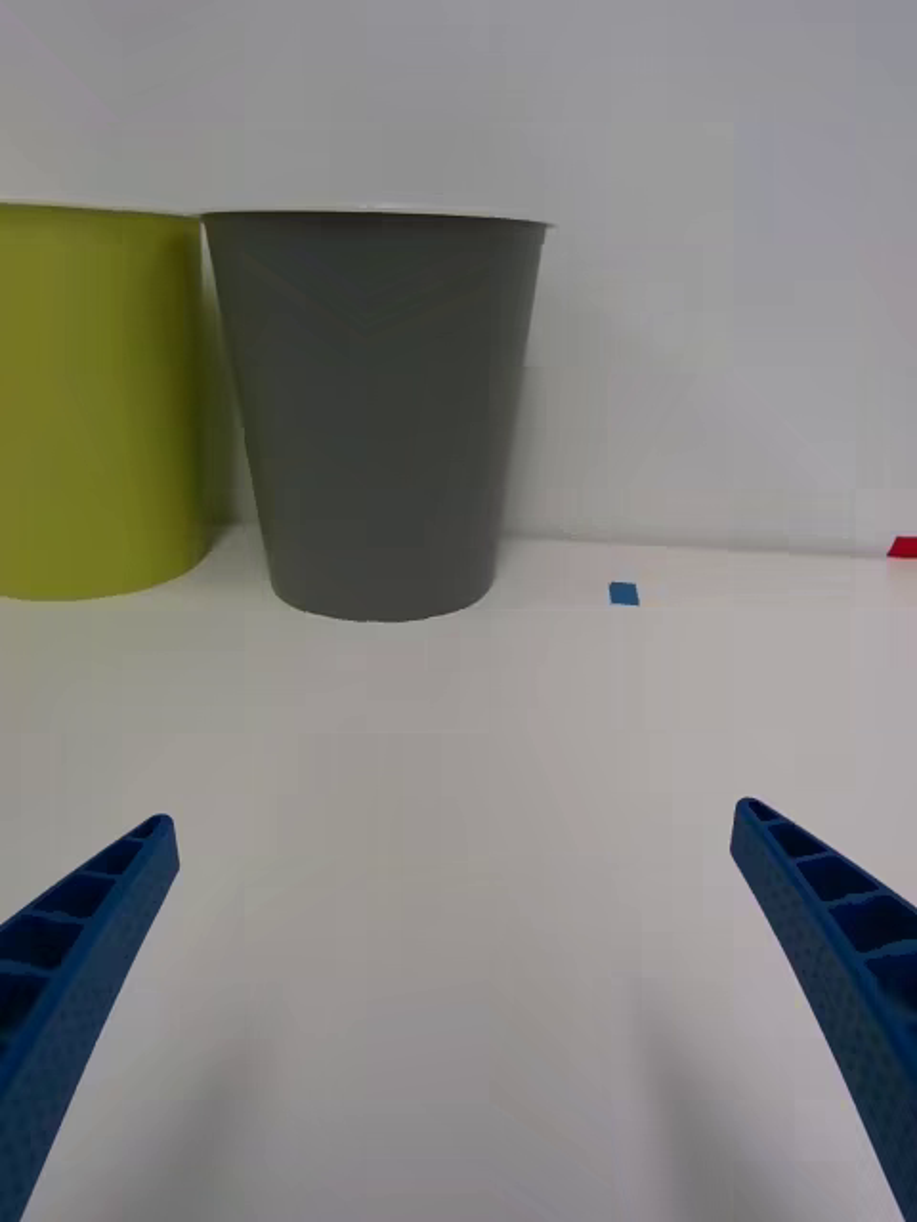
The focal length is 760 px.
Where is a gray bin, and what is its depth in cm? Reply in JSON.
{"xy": [377, 396], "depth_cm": 39.6}
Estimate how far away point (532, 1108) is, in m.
0.199
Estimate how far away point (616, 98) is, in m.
0.477
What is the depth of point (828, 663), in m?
0.439
